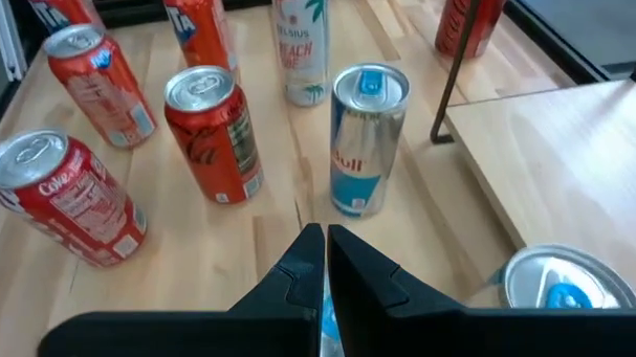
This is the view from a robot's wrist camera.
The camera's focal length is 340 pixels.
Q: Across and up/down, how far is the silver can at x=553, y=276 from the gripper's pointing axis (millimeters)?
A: To center the silver can at x=553, y=276 on the tool axis, the gripper moves 100 millimeters to the right and 33 millimeters down.
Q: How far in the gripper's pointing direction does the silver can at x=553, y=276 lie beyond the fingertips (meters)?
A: Looks like 0.027 meters.
